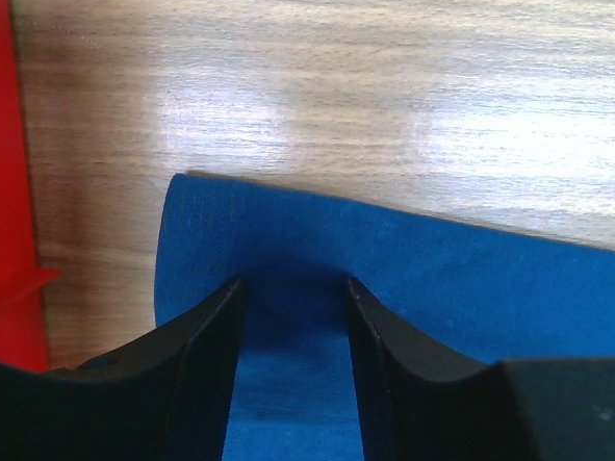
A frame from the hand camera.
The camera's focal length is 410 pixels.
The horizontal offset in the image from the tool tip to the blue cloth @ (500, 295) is 0.077m to the right.
